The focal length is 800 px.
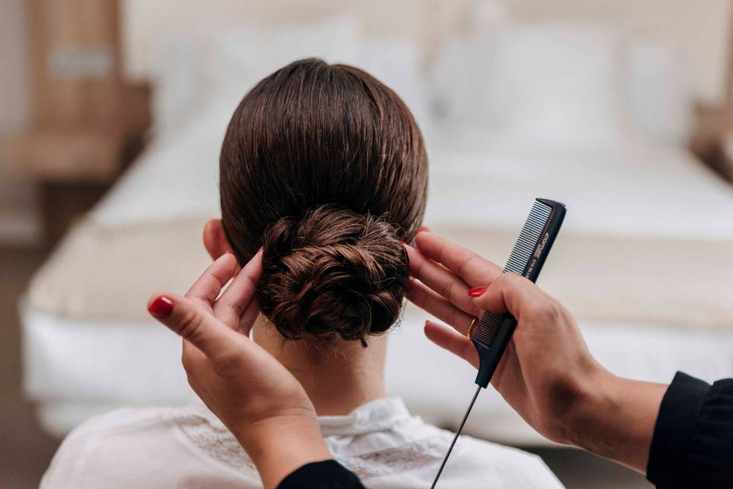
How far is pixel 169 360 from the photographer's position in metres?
1.73

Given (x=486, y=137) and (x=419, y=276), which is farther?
(x=486, y=137)

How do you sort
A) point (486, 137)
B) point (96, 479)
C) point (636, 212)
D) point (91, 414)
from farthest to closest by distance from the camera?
point (486, 137) > point (636, 212) > point (91, 414) > point (96, 479)

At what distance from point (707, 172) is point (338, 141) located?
93.2 inches

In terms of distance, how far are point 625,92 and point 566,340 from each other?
8.90ft

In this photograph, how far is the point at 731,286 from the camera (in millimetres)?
1763

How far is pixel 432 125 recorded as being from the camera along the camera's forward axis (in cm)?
315

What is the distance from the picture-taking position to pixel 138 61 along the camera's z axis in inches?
141

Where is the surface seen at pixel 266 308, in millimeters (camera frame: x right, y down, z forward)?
(-104, 66, 828)

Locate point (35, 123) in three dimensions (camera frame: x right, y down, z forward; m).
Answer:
(-1.55, -0.57, 3.74)

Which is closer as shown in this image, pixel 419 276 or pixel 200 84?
pixel 419 276

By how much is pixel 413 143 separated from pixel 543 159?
2.01 meters

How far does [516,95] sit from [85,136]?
72.6 inches

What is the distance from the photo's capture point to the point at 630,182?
8.38ft

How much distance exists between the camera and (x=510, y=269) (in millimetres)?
800

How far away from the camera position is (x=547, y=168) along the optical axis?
271 cm

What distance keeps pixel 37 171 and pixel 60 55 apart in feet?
2.10

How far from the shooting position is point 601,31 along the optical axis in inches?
126

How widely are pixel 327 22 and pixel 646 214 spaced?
5.11 feet

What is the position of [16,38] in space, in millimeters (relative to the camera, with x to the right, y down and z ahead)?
(-1631, -962, 3720)

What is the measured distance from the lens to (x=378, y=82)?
921 millimetres

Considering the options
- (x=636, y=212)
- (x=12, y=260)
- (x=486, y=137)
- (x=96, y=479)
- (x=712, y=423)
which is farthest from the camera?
(x=12, y=260)
